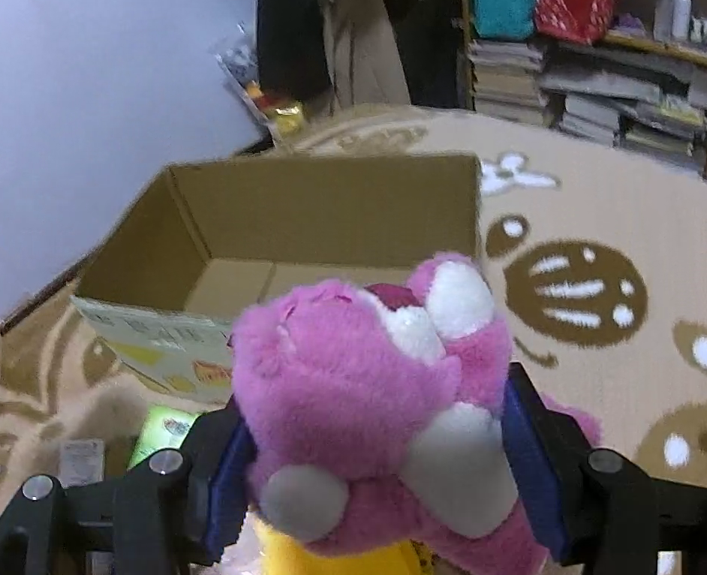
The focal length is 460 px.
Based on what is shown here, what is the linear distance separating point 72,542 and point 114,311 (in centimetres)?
20.0

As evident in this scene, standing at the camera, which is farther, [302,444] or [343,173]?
[343,173]

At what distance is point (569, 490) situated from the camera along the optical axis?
0.218 ft

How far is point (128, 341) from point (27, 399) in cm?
20.6

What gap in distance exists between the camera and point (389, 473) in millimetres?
92

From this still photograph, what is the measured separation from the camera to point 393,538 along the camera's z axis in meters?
0.094

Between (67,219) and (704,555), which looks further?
(67,219)

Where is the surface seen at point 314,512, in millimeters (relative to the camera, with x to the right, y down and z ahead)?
(-9, 46, 87)

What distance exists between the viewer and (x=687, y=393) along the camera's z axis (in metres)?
0.251

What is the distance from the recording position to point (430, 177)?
30.1 cm

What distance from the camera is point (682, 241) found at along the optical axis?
347 millimetres

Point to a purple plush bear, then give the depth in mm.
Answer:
(380, 393), 89 mm

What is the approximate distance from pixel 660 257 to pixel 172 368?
0.394 meters

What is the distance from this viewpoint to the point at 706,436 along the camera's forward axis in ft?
0.743

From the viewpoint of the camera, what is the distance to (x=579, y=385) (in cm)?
27.9

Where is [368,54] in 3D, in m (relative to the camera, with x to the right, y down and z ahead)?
(0.034, -0.616, 1.116)

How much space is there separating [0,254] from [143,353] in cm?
103.1

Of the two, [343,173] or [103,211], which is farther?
[103,211]
